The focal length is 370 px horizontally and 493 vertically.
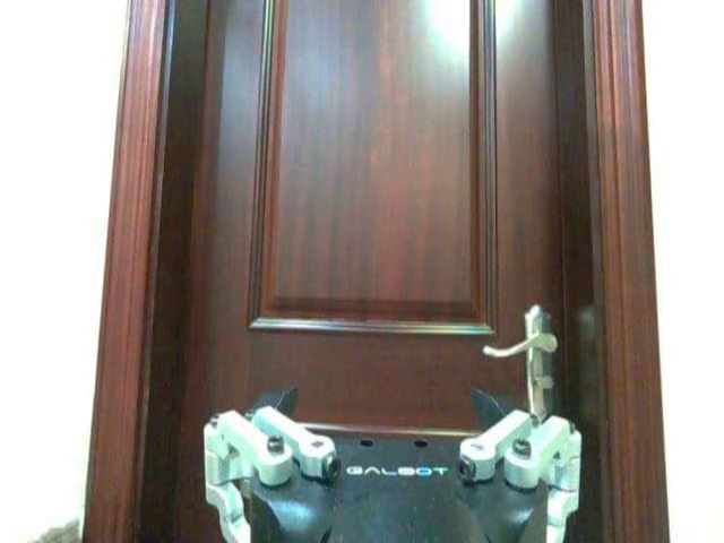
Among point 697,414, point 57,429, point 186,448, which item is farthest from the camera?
point 186,448

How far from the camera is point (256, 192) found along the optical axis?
27.16 inches

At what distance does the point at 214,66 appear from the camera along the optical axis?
71.7cm

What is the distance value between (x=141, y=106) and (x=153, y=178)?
9.3cm

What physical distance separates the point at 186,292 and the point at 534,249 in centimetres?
62.1

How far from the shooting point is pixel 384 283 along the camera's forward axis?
25.97 inches

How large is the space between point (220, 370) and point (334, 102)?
0.427m

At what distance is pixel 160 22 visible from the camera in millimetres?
612

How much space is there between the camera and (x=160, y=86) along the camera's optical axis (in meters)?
0.604

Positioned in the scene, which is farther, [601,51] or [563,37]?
[563,37]

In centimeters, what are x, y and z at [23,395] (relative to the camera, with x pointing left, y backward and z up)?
(53.6, -57.0, -14.3)

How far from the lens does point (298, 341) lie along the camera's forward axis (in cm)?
65.7

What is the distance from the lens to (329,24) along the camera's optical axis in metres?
0.716

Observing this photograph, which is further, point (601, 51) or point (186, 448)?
point (186, 448)

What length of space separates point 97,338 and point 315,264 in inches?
14.09

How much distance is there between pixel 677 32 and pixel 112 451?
3.244 feet

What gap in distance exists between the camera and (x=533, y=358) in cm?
61.2

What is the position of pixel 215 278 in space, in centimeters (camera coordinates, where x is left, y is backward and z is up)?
(27.9, -67.5, -0.7)

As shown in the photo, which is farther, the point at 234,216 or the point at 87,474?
the point at 234,216

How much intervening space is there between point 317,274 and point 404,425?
0.826 ft

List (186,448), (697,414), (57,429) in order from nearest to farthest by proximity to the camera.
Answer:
(697,414) < (57,429) < (186,448)

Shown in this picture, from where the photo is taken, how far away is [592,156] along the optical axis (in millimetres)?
566

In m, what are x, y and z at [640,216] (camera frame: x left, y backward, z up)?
(-0.395, -0.528, 0.061)
